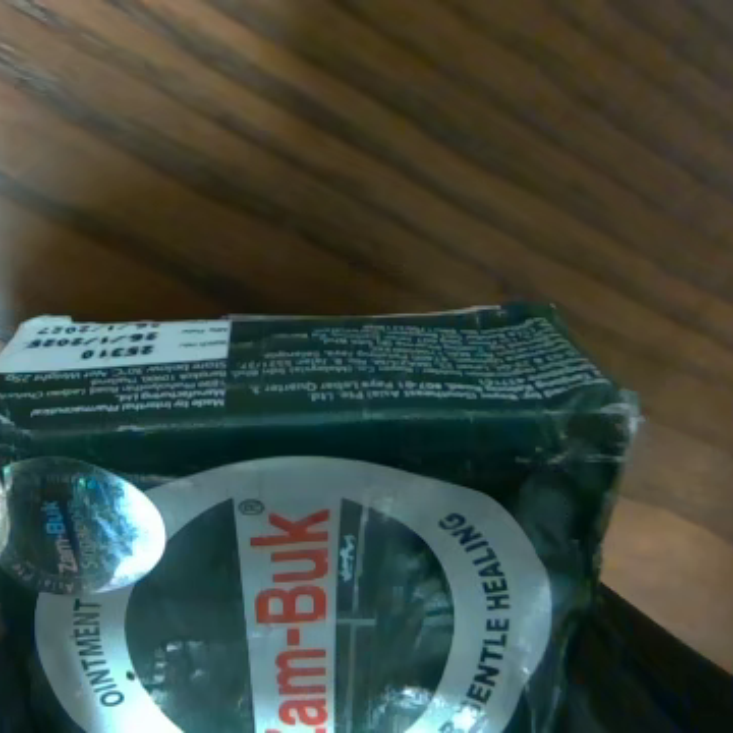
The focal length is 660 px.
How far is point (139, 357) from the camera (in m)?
0.068
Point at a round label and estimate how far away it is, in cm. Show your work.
Pixel: (336, 609)
Opposite edges: (41, 595), (548, 595)
Span in the image = 548 - 41 = 507 px
Real span: about 5.0 cm
Depth = focal length * real span / span in the image = 660 * 5.0 / 507 = 6.5 cm
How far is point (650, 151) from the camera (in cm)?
10.1
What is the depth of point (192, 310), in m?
0.093
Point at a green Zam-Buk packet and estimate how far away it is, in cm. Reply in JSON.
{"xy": [290, 499], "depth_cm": 6.0}
